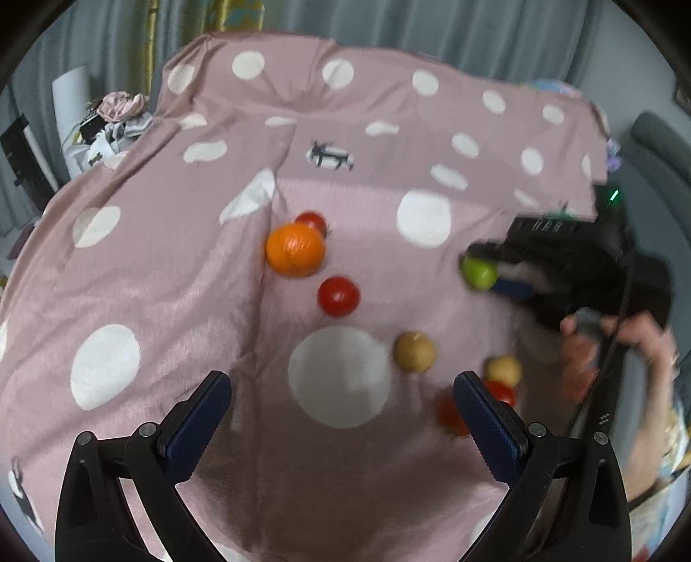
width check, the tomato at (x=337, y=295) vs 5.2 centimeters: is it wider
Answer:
no
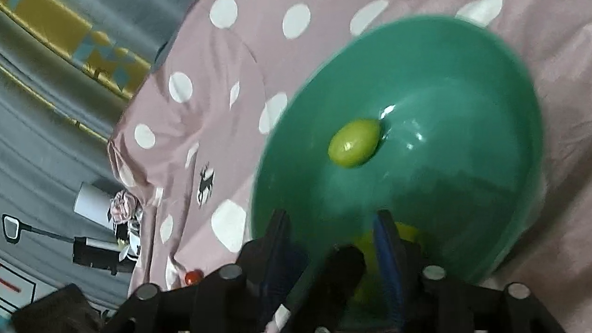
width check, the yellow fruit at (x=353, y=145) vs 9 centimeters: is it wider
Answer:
no
